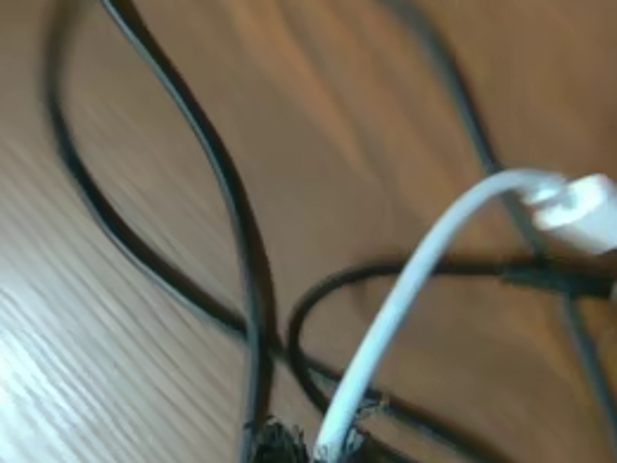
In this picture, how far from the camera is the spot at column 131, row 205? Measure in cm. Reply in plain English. The depth of the spot at column 131, row 205 is 26.0 centimetres.
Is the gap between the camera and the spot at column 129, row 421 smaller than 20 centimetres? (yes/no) no
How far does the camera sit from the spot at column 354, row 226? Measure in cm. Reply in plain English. By my estimate, the spot at column 354, row 226 is 25.7 centimetres from the camera.
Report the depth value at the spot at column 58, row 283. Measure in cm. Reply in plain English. The estimated depth of the spot at column 58, row 283 from the camera is 25.9 centimetres.
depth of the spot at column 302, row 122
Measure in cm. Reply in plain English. Looking through the camera, the spot at column 302, row 122 is about 26.0 centimetres away.
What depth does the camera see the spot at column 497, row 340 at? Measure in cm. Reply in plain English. The spot at column 497, row 340 lies at roughly 25.4 centimetres from the camera.
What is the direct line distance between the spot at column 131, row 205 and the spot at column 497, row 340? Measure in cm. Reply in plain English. Taking depth into account, the spot at column 131, row 205 and the spot at column 497, row 340 are 13.0 centimetres apart.
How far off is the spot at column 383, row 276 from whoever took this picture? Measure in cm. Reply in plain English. Measured from the camera, the spot at column 383, row 276 is 25.6 centimetres away.
